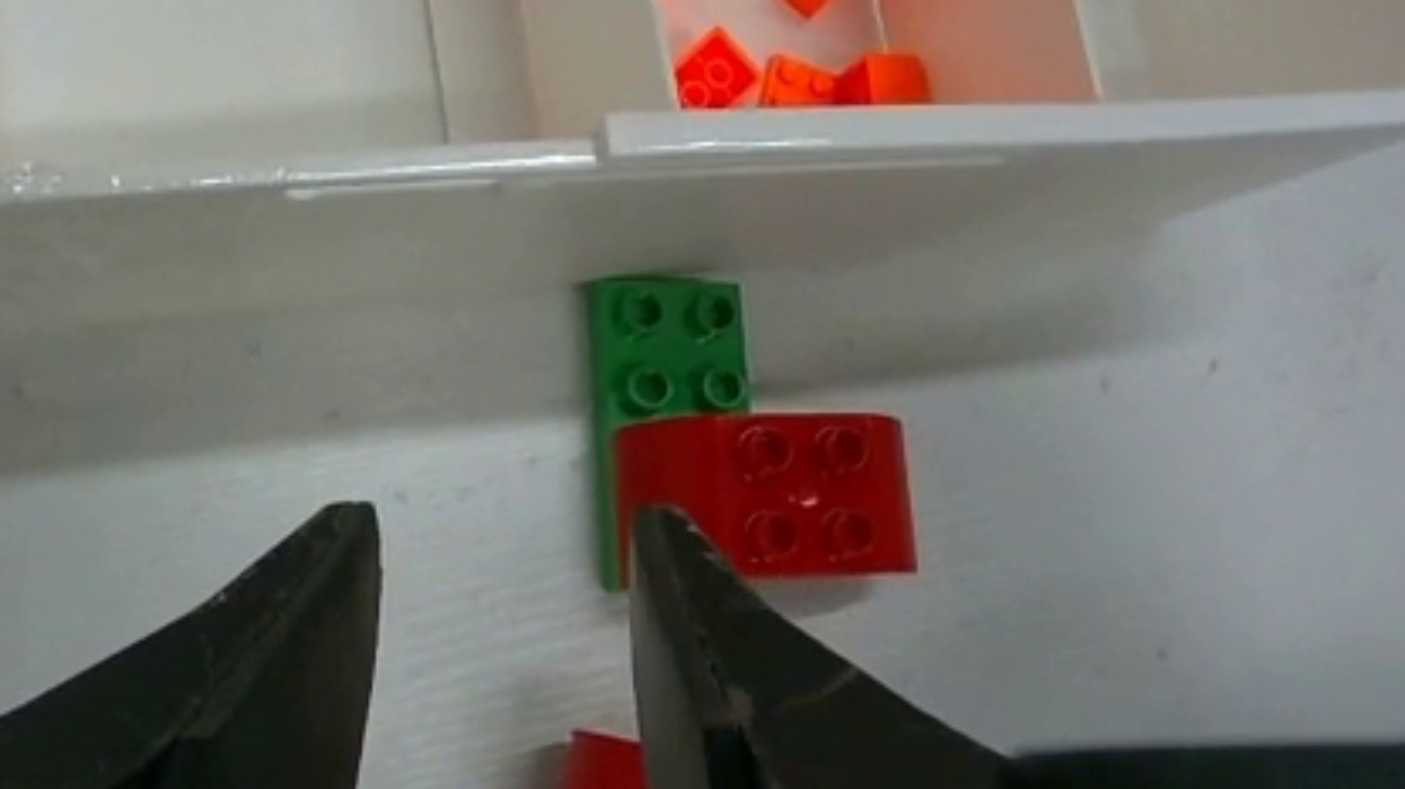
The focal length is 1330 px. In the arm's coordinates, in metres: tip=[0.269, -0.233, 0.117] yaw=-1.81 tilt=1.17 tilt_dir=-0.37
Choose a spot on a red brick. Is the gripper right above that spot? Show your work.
Red brick: at (773, 492)
Going straight down, the gripper lands at: (379, 619)
Error right in the picture ≈ 0.069 m
Error up in the picture ≈ 0.023 m
Picture right, in the arm's axes = (cos(yaw), sin(yaw)) = (cos(-1.81), sin(-1.81)) = (-0.237, -0.972)
Picture up, in the arm's axes = (-sin(yaw), cos(yaw)) = (0.972, -0.237)
Move = error right · picture right + error up · picture up = 0.069 · (-0.237, -0.972) + 0.023 · (0.972, -0.237) = (0.006, -0.073) m
New position = tip + move = (0.269, -0.233) + (0.006, -0.073) = (0.275, -0.306) m
Length of the move = √(0.006² + (-0.073)²) = 0.073 m
Lined up (within 0.02 m)? 0.073 ≥ 0.02, so no
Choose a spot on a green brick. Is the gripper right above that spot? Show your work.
Green brick: at (668, 343)
Going straight down, the gripper lands at: (379, 619)
Error right in the picture ≈ 0.056 m
Error up in the picture ≈ 0.057 m
Picture right, in the arm's axes = (cos(yaw), sin(yaw)) = (cos(-1.81), sin(-1.81)) = (-0.237, -0.972)
Picture up, in the arm's axes = (-sin(yaw), cos(yaw)) = (0.972, -0.237)
Move = error right · picture right + error up · picture up = 0.056 · (-0.237, -0.972) + 0.057 · (0.972, -0.237) = (0.042, -0.068) m
New position = tip + move = (0.269, -0.233) + (0.042, -0.068) = (0.311, -0.301) m
Length of the move = √(0.042² + (-0.068)²) = 0.080 m
Lined up (within 0.02 m)? 0.080 ≥ 0.02, so no
